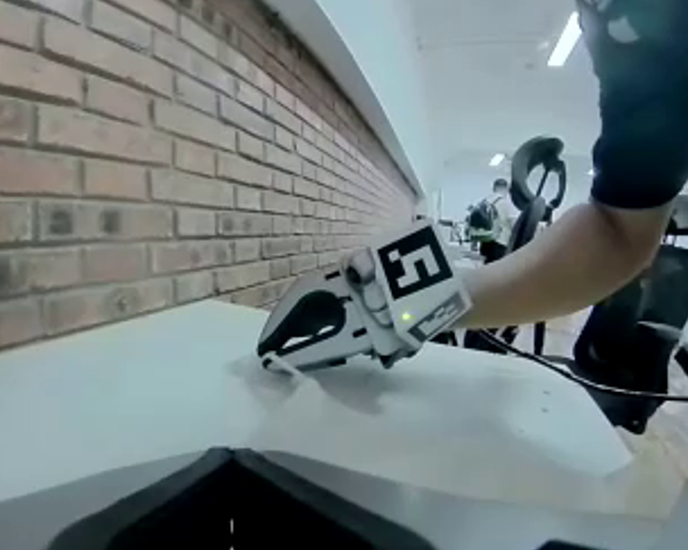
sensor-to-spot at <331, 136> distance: 1.3 m
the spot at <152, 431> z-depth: 0.2 m
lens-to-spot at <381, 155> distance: 2.2 m
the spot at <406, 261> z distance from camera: 0.3 m
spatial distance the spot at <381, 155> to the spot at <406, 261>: 2.1 m
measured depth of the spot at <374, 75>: 1.3 m
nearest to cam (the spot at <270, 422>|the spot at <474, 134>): The spot at <270, 422>
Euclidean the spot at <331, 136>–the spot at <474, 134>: 4.1 m
